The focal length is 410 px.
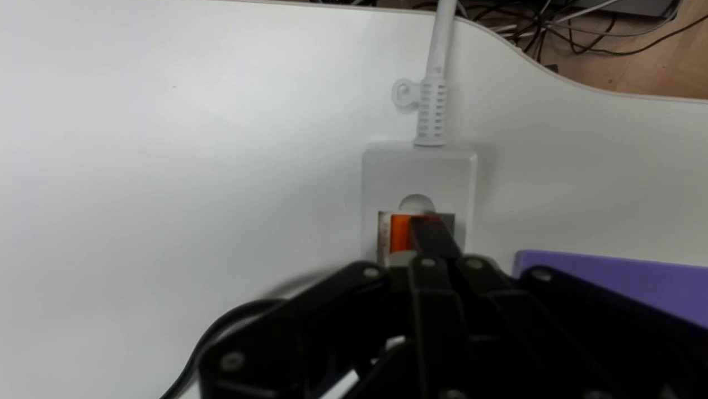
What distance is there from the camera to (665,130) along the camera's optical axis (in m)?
0.197

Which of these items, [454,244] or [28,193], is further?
[28,193]

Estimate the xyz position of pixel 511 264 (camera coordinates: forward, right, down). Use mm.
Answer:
(218, 84, 34)

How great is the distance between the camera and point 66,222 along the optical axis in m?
0.237

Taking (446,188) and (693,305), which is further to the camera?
(693,305)

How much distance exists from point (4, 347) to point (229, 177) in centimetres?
19.2

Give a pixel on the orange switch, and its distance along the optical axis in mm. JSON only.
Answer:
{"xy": [400, 232], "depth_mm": 179}

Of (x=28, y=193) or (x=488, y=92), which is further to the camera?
(x=28, y=193)

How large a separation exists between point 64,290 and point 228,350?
0.717ft

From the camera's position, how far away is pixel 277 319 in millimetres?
98

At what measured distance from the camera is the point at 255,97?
21.0cm

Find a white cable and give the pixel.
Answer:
[440, 43]

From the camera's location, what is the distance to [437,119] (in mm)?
182

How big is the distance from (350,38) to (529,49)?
0.817 m

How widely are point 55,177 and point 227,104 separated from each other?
0.110 metres

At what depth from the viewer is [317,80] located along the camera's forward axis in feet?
0.672

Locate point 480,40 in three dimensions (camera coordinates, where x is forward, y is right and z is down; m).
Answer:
(0.195, 0.060, -0.076)

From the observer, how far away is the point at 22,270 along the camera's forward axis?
247mm

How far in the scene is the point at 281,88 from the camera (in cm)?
20.7
